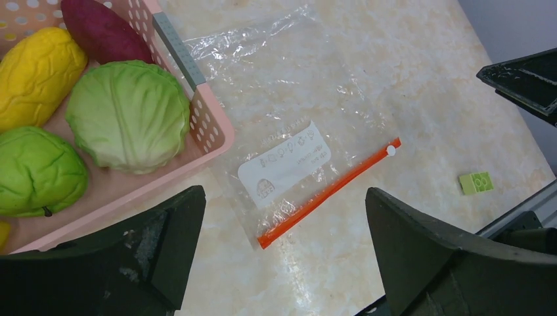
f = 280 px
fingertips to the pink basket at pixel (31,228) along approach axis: 1.1 in
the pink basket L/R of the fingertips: left
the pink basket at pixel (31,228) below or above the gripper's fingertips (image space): below
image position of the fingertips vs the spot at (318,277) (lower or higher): higher
